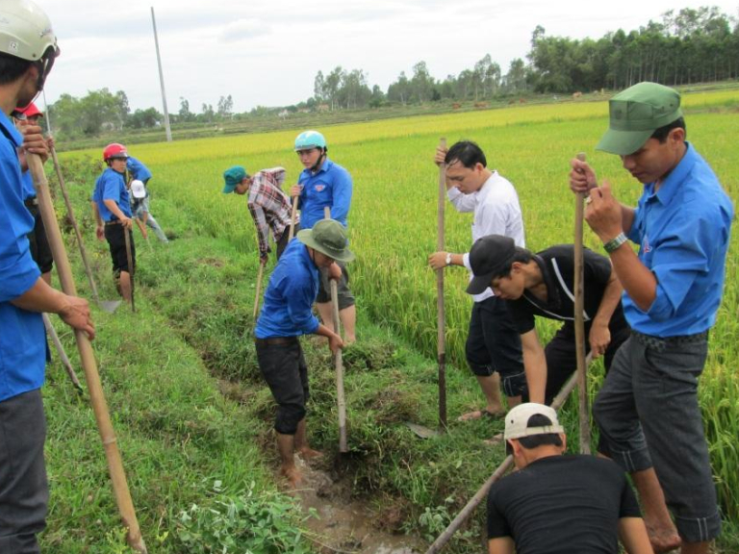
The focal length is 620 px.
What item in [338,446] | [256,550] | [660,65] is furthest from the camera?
[660,65]

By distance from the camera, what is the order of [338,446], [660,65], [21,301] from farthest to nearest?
[660,65] → [338,446] → [21,301]

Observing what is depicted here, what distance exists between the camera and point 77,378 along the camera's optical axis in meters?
4.51

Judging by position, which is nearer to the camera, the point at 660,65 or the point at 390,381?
the point at 390,381

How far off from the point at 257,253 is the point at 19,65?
22.3ft

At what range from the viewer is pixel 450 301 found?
532cm

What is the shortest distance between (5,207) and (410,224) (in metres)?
6.95

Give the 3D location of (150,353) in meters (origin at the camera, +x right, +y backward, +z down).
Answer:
(-1.86, -5.17, 0.65)

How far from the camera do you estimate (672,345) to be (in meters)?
2.37

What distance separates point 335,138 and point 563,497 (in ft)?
94.7

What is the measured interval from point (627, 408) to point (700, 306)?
67 centimetres

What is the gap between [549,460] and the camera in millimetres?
2052

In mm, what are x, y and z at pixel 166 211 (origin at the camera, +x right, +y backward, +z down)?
(-4435, -13341, -1443)

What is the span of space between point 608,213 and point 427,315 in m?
3.40

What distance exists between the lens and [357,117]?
57.5m

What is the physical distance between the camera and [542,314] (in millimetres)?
3324

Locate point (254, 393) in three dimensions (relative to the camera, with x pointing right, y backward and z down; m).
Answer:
(-0.92, -4.92, 0.94)

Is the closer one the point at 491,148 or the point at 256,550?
the point at 256,550

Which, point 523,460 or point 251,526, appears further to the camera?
point 251,526

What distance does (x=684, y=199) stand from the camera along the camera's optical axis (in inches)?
87.6

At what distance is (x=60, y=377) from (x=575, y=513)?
12.6 ft

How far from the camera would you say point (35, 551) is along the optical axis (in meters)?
2.14

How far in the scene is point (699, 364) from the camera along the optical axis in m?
2.39
